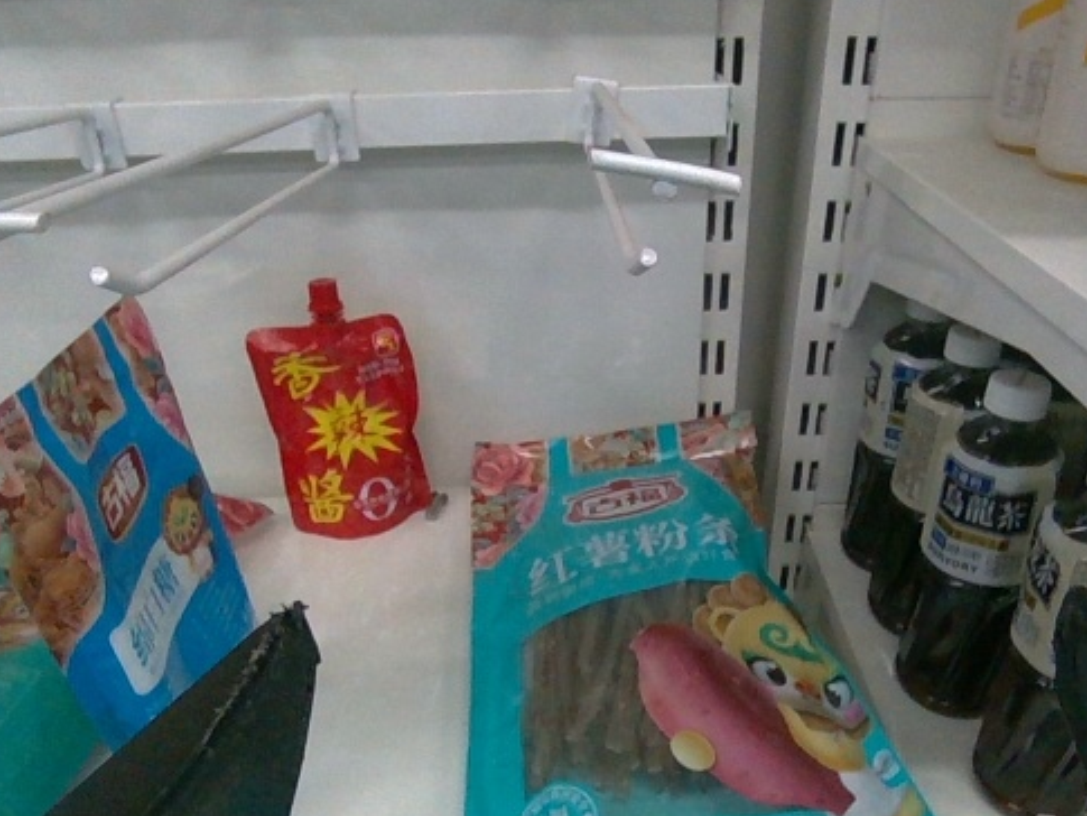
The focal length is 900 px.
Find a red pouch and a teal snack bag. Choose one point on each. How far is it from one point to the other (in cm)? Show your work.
Red pouch: pixel (337, 377), depth ≈ 56.3 cm
Teal snack bag: pixel (691, 792), depth ≈ 37.2 cm
Difference in the image plane ≈ 27.4 cm
Depth difference = 56.3 − 37.2 = 19.1 cm
Straight-line distance = √(difference in the image plane² + depth difference²) = √(27.4² + 19.1²) = 33.4 cm
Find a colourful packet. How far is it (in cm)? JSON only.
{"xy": [77, 478], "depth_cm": 32.7}
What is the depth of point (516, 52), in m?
0.516
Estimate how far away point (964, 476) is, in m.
0.466
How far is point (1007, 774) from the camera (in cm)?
46.2
